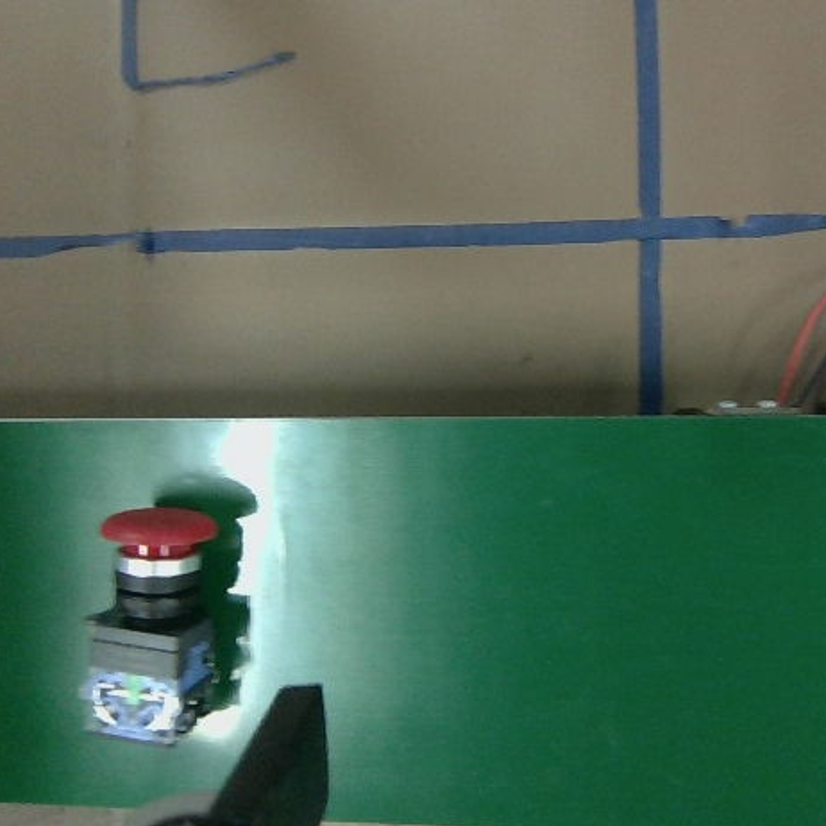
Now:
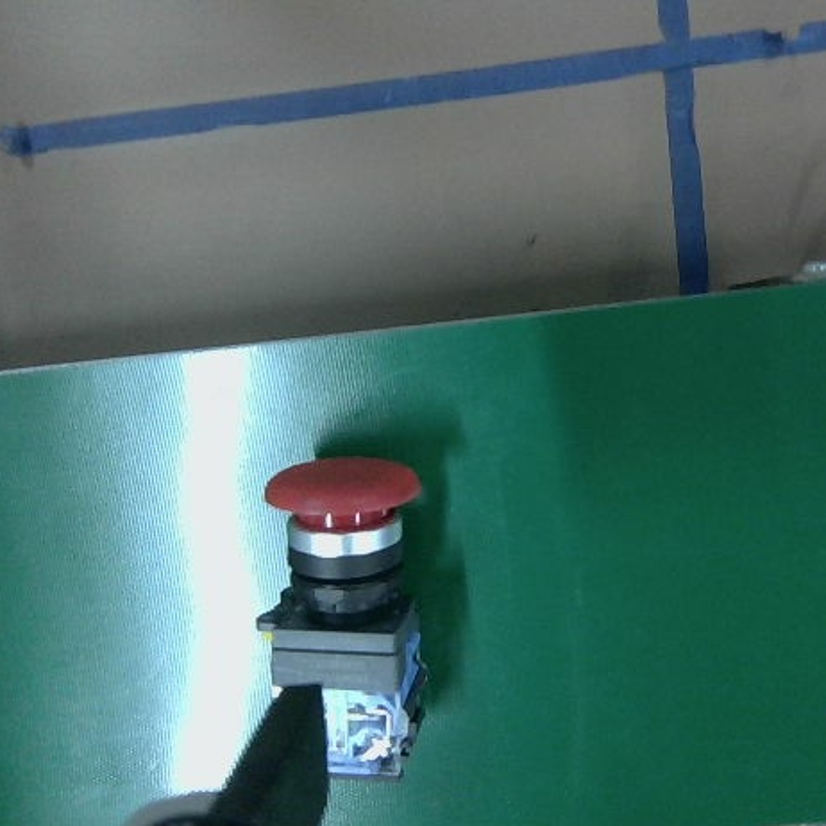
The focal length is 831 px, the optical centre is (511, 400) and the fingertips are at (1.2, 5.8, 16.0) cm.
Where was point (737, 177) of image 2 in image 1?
[690, 325]
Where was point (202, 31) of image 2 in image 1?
[294, 175]
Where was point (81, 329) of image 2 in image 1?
[171, 390]
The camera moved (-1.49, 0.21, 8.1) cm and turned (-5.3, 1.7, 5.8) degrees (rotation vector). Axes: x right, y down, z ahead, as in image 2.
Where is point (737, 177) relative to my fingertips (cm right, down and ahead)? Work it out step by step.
In image 1: (690, 325)
Lens distortion: small
Without the rotation = (690, 325) rotated by (5.3, -1.7, -5.8) degrees = (654, 231)
Parallax in x = 654 - 737 = -83 px
Pixels from centre = 654 - 511 = 143 px
Depth = (focal length · move right - pixels from centre · move ahead) / parallax = (831 · (-1.49) - 143 · 8.1) / (-83) = (-1238.19 - 1158.3) / (-83) = -2396.49 / (-83) = 28.9 cm
Right of the camera = (x - centre x) · depth / focal length = (737 - 511) · 28.9 / 831 = 7.9 cm
Down from the camera = (y - centre y) · depth / focal length = (177 - 400) · 28.9 / 831 = -7.8 cm
Offset = (right, down, depth) - fingertips = (7.9, -7.8, 28.9) - (1.2, 5.8, 16.0) = (6.7, -13.6, 12.9) cm
If I closed now, would that point be between the fingertips? no
